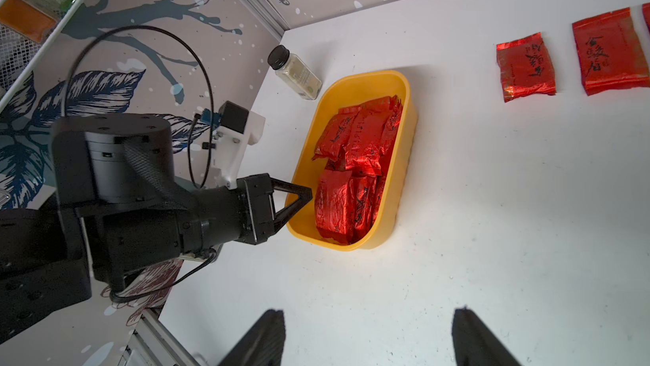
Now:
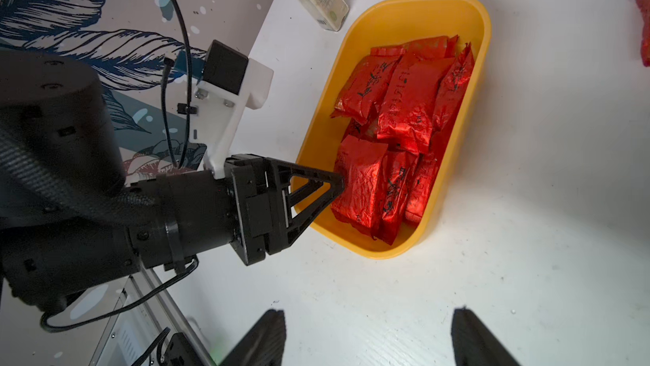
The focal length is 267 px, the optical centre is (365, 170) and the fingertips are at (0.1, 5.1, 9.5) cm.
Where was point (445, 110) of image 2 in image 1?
[386, 143]
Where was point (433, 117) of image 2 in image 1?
[379, 148]
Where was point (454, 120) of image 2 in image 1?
[392, 148]
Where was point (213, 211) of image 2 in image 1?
[229, 210]
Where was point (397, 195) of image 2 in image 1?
[363, 208]
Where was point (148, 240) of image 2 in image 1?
[189, 228]
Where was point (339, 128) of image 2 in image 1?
[319, 167]
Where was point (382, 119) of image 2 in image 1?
[348, 155]
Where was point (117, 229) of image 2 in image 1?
[171, 219]
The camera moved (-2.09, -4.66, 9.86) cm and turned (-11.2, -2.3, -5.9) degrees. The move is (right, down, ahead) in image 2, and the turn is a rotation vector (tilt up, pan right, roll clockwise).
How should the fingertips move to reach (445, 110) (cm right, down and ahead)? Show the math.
Same point in image 1: (386, 143)
Lens distortion: small
With the camera's turn undone = (386, 143) rotated by (11.2, 2.3, 5.9) degrees = (403, 91)
Disparity in x = 403 - 445 = -42 px
Pixels from centre = 403 - 365 = 38 px
Depth = (focal length * move right - pixels from centre * move ahead) / disparity = (267 * (-2.09) - 38 * 9.86) / (-42) = (-558.03 - 374.68) / (-42) = -932.71 / (-42) = 22.2 cm
Right of the camera ≈ 6.7 cm
Down from the camera ≈ -4.6 cm
Offset = (right, down, depth) - fingertips = (6.7, -4.6, 22.2) - (0.1, 5.1, 9.5) = (6.6, -9.7, 12.7) cm
Between the fingers? no
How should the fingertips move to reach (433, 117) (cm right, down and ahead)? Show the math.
Same point in image 1: (379, 148)
Lens distortion: small
With the camera's turn undone = (379, 148) rotated by (11.2, 2.3, 5.9) degrees = (396, 96)
Disparity in x = 396 - 433 = -37 px
Pixels from centre = 396 - 365 = 31 px
Depth = (focal length * move right - pixels from centre * move ahead) / disparity = (267 * (-2.09) - 31 * 9.86) / (-37) = (-558.03 - 305.66) / (-37) = -863.69 / (-37) = 23.3 cm
Right of the camera ≈ 6.0 cm
Down from the camera ≈ -4.3 cm
Offset = (right, down, depth) - fingertips = (6.0, -4.3, 23.3) - (0.1, 5.1, 9.5) = (5.9, -9.4, 13.8) cm
Between the fingers? no
